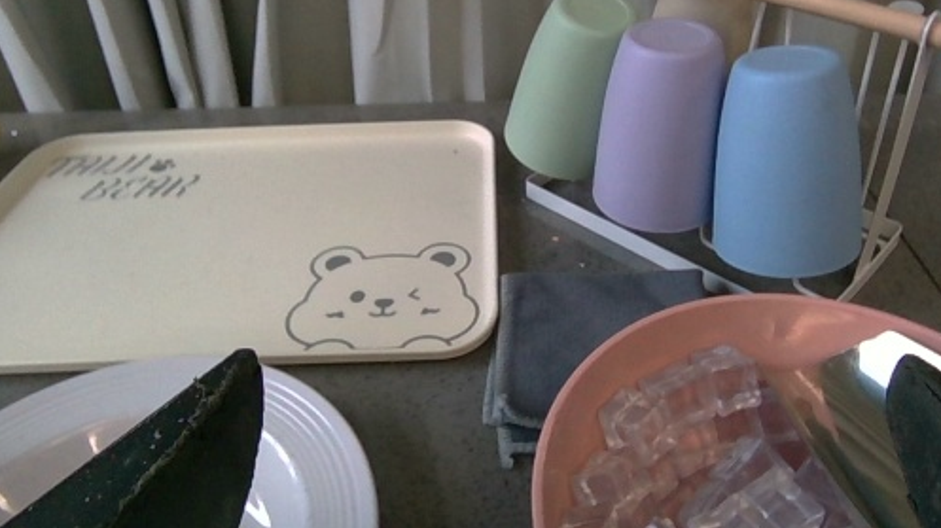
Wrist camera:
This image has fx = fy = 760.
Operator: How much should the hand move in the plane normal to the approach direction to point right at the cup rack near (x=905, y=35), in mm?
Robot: Move the gripper 189mm to the right and 45mm down.
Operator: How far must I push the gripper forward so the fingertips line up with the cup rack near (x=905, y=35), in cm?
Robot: 29.6cm forward.
